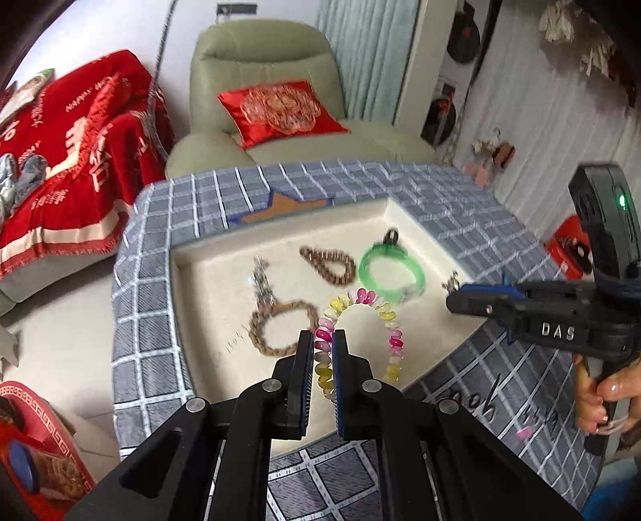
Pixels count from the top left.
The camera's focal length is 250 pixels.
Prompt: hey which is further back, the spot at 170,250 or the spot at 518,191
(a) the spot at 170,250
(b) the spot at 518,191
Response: (b)

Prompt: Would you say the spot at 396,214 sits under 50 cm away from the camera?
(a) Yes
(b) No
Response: (a)

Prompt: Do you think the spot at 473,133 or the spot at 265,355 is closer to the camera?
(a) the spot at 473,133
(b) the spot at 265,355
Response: (b)

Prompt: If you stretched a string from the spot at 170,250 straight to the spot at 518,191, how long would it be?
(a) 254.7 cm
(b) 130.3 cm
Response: (a)

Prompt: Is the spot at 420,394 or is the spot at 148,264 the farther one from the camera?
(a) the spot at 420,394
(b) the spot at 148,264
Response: (b)

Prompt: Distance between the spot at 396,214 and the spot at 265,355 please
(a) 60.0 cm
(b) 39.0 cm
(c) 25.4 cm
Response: (c)

